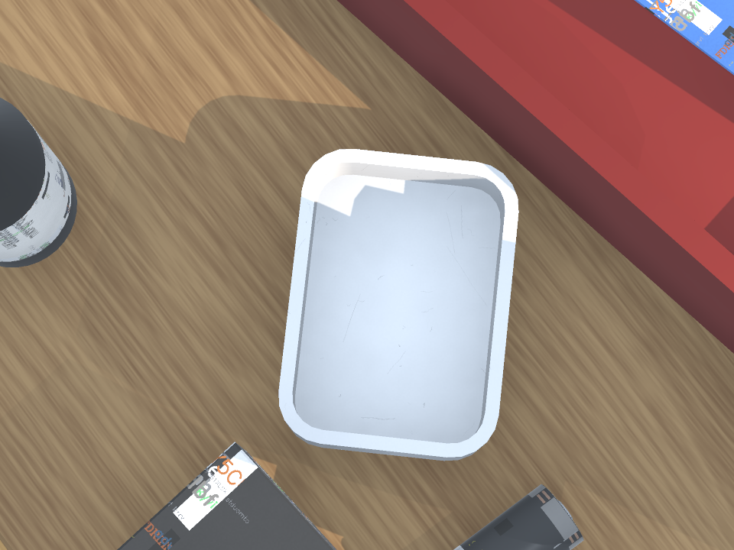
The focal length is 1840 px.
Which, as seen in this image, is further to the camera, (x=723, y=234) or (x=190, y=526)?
(x=723, y=234)

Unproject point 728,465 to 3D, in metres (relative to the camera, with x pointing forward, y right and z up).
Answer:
(0.703, 0.138, -0.073)

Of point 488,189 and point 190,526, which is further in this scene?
point 488,189

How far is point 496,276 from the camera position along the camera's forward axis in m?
0.70

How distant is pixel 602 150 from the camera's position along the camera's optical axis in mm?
645

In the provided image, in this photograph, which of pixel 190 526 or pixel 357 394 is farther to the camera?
pixel 357 394

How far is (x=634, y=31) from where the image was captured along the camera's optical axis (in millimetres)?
725

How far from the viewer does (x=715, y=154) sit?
718 mm

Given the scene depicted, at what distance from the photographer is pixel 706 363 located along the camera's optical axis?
709 millimetres

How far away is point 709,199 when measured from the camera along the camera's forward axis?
2.346 ft

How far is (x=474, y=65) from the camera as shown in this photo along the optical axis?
652 mm

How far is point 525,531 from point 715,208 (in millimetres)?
148

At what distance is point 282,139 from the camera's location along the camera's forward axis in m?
0.72

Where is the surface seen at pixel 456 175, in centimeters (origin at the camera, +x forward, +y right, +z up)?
(69.7, 3.4, 3.8)

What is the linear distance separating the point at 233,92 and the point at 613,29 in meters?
0.15

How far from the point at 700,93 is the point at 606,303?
91 mm

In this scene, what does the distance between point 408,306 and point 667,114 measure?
0.13m

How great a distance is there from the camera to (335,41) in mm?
728

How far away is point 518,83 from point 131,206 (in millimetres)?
166

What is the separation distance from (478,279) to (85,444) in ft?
0.54

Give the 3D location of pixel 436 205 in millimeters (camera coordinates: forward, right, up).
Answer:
(715, 27, 27)
